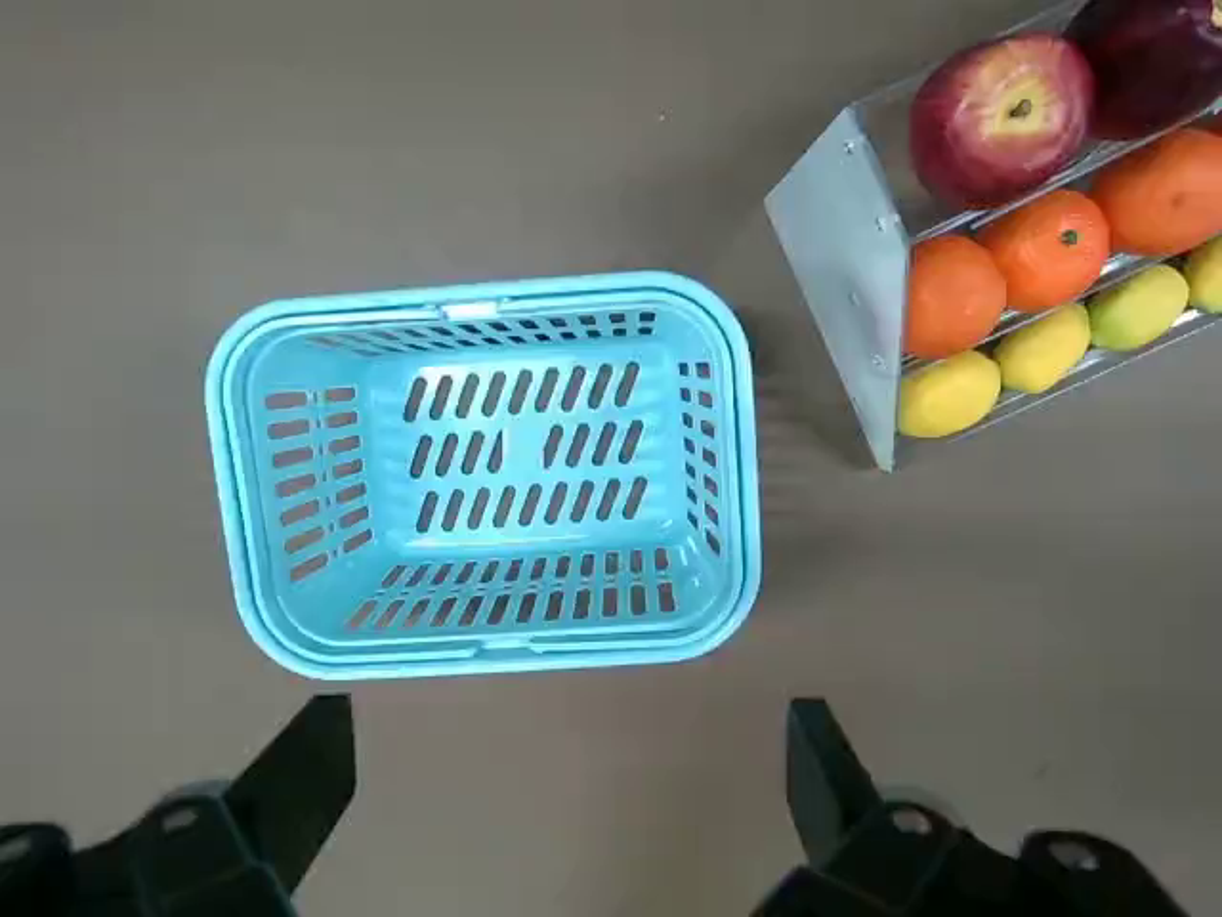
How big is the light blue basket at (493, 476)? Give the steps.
Actual span ≈ 31.8 cm
Edge pixels: (222, 497), (754, 460)
Span in pixels = sqrt((754 - 222)^2 + (497 - 460)^2) = 533 px
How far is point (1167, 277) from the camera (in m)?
0.55
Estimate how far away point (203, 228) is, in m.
0.59
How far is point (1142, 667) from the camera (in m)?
0.63
